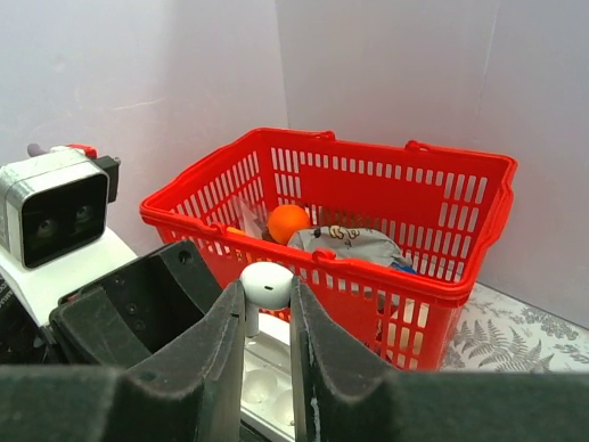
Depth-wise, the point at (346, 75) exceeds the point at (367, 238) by 20 cm.
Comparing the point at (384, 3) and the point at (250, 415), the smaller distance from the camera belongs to the point at (250, 415).
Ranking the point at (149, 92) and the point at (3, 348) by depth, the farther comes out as the point at (149, 92).
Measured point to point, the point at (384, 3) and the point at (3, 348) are 71 cm apart.
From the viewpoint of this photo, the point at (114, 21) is 68 cm away.
